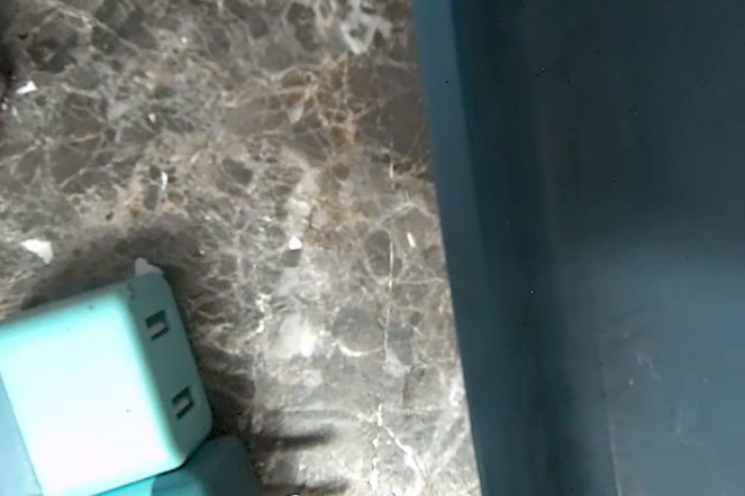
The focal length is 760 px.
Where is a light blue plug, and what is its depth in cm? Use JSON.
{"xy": [83, 397], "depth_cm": 16.4}
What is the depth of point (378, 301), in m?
0.180
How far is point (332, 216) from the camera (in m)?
0.179
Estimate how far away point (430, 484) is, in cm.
18.4
